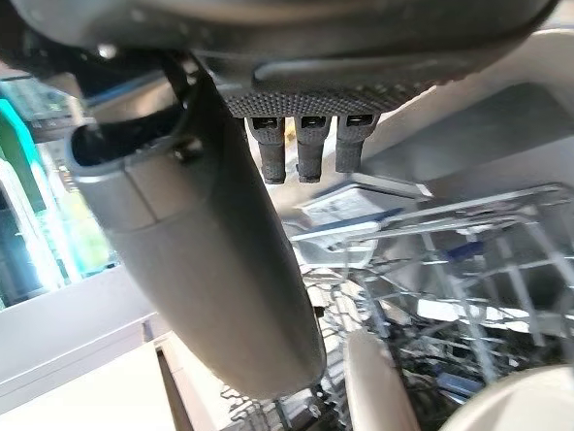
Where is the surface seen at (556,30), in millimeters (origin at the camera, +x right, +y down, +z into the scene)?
(151, -104, 170)

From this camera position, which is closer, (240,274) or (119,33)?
(119,33)

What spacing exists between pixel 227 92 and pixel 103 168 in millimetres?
35

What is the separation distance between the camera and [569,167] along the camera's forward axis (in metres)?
0.225

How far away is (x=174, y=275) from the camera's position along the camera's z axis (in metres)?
0.064

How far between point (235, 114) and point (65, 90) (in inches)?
1.77

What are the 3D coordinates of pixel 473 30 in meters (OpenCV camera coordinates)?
(0.030, -0.030, 0.049)

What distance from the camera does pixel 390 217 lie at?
0.985 feet

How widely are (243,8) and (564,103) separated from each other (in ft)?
0.807

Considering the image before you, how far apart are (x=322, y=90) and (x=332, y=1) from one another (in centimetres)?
2.5

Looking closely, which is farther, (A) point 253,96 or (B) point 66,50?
(A) point 253,96

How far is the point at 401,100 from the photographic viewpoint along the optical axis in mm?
79

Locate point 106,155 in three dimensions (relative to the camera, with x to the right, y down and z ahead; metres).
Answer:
(-0.034, -0.011, 0.055)

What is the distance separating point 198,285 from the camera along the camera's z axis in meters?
0.066

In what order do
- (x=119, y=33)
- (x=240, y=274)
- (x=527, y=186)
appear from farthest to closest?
(x=527, y=186)
(x=240, y=274)
(x=119, y=33)

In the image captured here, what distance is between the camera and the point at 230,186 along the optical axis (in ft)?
0.202

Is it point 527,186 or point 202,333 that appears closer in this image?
point 202,333

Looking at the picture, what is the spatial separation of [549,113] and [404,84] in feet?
0.685

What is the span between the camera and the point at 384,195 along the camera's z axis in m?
0.299

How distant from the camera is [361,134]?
0.133 m

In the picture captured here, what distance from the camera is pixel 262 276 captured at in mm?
73

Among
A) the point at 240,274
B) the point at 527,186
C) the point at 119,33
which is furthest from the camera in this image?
the point at 527,186

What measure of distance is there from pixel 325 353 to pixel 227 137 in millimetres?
86
